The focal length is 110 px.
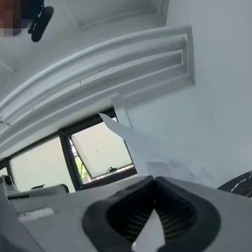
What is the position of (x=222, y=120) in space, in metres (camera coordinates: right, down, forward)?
(1.040, -0.058, 0.941)

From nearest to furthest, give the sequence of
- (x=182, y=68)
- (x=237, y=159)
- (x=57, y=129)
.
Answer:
(x=237, y=159)
(x=182, y=68)
(x=57, y=129)

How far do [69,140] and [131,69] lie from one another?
54.43 inches

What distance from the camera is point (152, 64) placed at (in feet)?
4.429

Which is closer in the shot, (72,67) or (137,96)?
(72,67)

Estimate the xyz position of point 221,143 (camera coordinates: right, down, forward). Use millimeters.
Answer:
(1138, 229, 1057)

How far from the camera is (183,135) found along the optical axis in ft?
3.860

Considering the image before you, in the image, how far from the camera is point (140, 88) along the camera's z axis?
138.0 centimetres

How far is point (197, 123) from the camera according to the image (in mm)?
1167

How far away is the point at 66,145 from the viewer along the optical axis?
5.529ft

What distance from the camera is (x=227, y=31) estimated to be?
45.8 centimetres

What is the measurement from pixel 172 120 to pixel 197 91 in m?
0.541

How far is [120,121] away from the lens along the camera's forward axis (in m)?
1.322

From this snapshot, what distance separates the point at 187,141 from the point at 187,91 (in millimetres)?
651

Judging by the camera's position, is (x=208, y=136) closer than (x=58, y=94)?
Yes

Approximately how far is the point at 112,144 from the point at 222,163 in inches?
58.37

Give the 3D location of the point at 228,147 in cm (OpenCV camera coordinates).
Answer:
(116.9, 27.5, 96.0)

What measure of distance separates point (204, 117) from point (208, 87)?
0.376 m

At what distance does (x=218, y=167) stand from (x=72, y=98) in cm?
206.4

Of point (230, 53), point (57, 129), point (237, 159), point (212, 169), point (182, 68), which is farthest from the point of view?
point (57, 129)

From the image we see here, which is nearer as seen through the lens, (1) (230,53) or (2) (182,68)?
(1) (230,53)

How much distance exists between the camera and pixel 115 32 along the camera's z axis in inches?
57.93

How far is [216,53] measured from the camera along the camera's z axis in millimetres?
676
